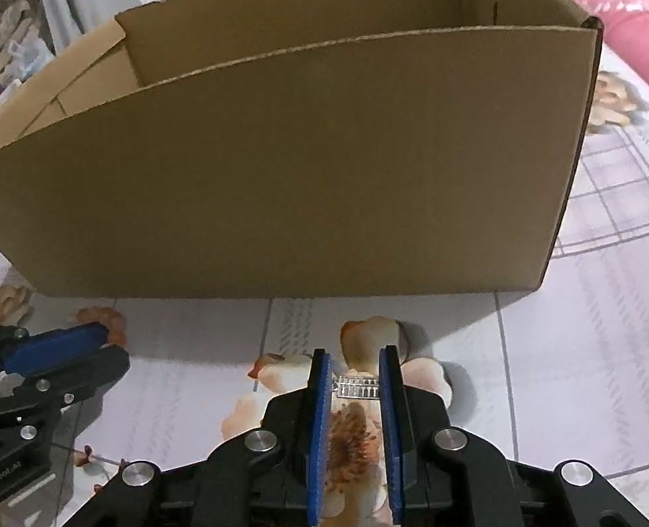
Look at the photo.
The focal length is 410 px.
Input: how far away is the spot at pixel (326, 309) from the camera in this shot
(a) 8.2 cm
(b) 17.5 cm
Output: (b)
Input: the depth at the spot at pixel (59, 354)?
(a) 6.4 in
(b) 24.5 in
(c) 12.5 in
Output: (a)
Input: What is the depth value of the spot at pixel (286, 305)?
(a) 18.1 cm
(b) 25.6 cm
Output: (a)
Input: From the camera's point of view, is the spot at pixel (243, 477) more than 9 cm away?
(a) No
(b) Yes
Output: (a)
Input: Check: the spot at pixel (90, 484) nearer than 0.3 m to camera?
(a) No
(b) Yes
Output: (b)
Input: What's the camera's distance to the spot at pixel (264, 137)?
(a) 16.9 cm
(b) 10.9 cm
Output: (b)
